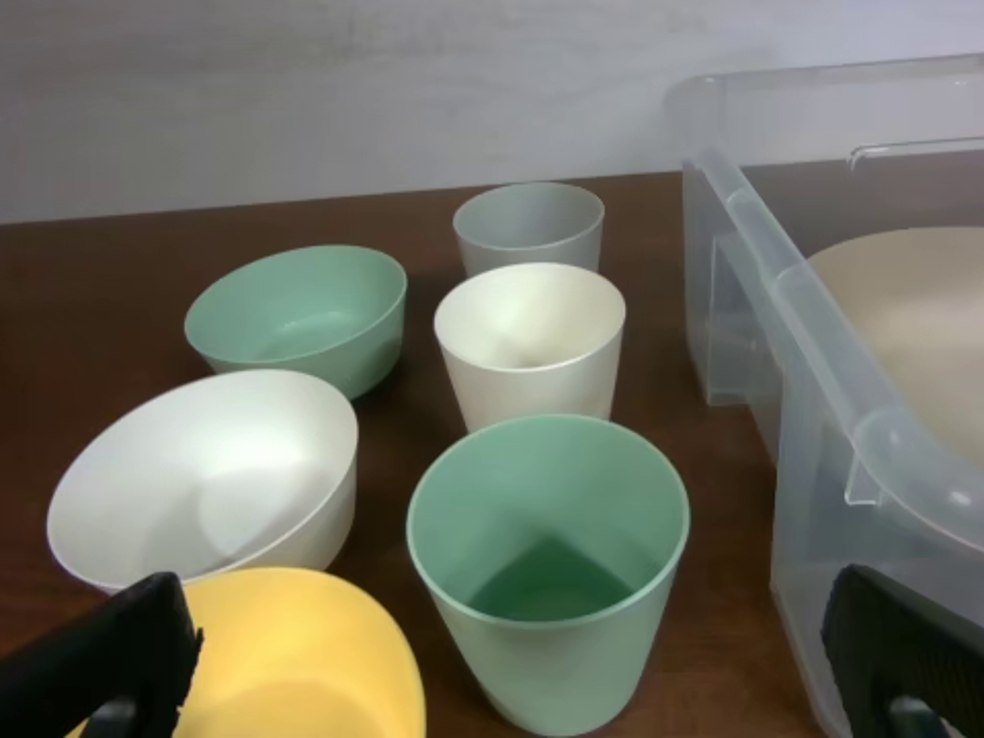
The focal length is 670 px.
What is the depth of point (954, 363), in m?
0.334
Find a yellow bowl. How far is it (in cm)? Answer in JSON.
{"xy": [306, 673], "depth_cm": 23.3}
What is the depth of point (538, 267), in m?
0.293
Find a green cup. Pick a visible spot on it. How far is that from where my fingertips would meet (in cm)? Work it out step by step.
Where the fingertips would meet: at (510, 606), depth ≈ 9.5 cm
Green cup: at (548, 505), depth ≈ 23.2 cm
Ahead = object depth - fingertip depth = 23.2 - 9.5 = 13.7 cm
Right of the fingertips ≈ 1.2 cm
Down from the fingertips ≈ 1.3 cm
Total distance = sqrt(ahead^2 + right^2 + down^2) = sqrt(13.7^2 + 1.2^2 + 1.3^2) = 13.8 cm
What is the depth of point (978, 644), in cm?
6.9
